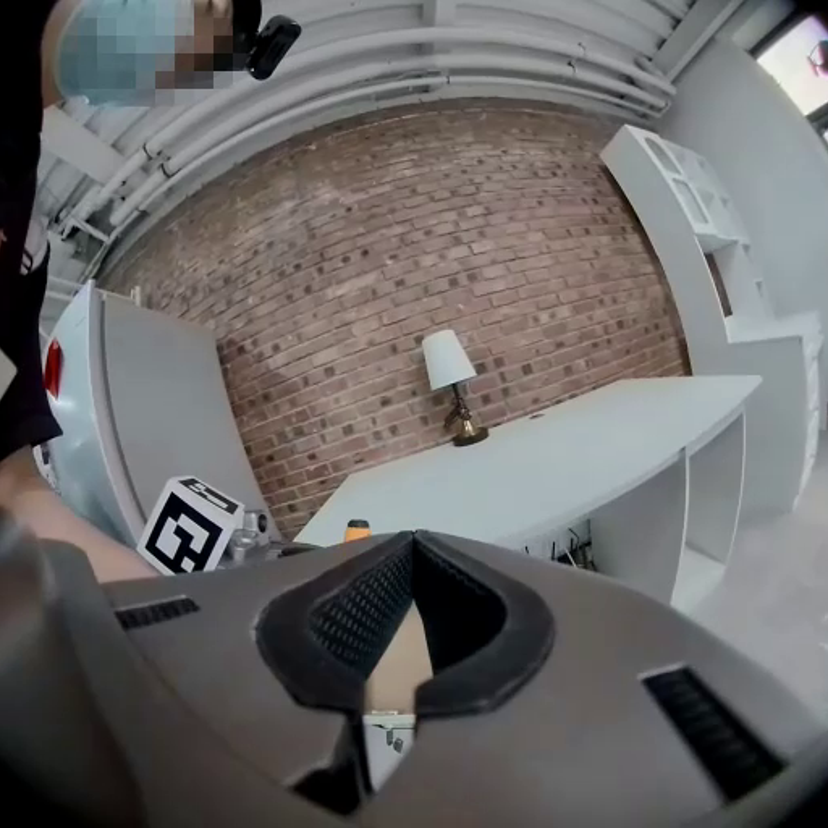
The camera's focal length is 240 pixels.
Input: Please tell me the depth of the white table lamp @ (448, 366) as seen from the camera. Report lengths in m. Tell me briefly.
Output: Approximately 0.779 m.
